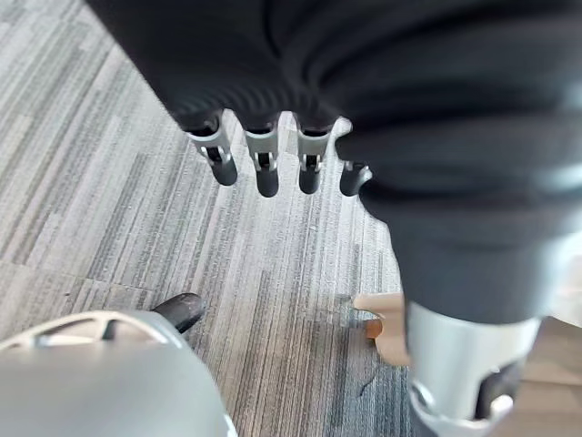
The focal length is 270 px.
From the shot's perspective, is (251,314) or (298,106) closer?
(298,106)

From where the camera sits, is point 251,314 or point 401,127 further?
point 251,314

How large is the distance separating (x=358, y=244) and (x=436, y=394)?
2.174ft

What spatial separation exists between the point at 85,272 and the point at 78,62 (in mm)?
468

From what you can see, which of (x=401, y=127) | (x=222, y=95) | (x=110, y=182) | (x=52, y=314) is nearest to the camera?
(x=401, y=127)

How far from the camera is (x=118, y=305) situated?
19.77 inches

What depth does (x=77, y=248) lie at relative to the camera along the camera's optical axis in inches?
19.91

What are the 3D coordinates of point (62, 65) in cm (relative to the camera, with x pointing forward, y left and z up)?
(59.1, 51.4, 34.9)

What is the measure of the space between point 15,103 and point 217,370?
659mm

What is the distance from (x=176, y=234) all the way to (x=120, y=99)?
33.2 cm

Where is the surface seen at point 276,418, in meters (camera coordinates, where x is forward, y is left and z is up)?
(0.536, 0.044, -0.371)

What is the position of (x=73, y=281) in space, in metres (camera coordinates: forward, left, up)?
(0.490, 0.402, -0.098)

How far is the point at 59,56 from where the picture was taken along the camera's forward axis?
59.4cm

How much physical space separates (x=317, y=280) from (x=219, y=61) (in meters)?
0.608

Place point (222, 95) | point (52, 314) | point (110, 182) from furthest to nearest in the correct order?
point (110, 182) > point (52, 314) > point (222, 95)

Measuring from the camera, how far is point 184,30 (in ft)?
0.178

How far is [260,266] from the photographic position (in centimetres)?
61.0

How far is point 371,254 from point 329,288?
0.495 feet

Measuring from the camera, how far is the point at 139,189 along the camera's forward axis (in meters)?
0.570

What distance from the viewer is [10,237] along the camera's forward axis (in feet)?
1.564

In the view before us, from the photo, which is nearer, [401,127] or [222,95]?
[401,127]

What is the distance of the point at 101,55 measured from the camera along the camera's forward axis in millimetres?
627

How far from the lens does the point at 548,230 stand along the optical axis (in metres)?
0.042
